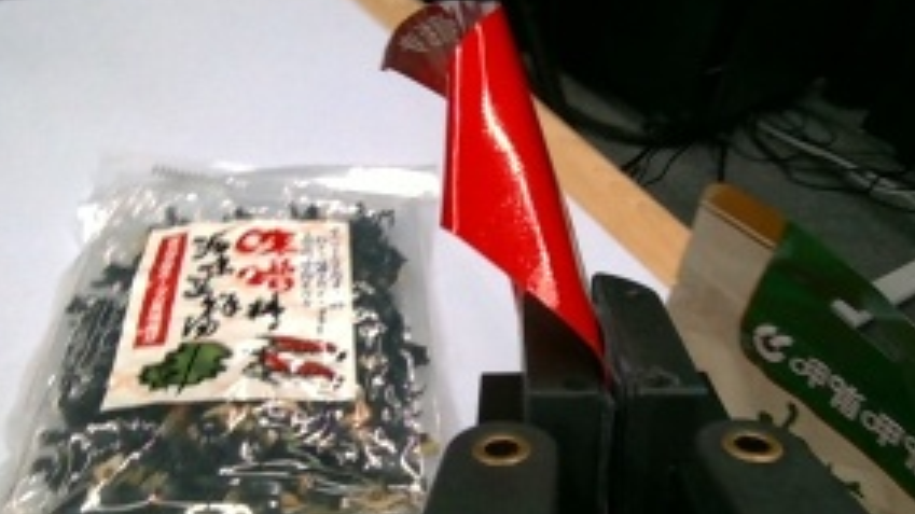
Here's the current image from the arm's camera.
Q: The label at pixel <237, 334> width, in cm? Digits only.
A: 9.8
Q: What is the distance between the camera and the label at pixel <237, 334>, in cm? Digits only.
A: 31.4
